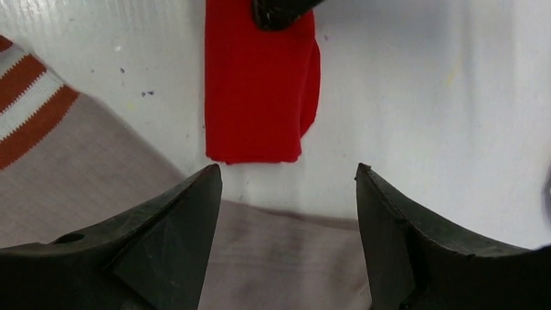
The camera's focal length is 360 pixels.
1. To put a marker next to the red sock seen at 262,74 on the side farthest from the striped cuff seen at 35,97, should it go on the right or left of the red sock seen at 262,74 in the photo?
Right.
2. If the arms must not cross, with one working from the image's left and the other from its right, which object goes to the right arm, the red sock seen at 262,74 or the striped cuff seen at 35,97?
The red sock.
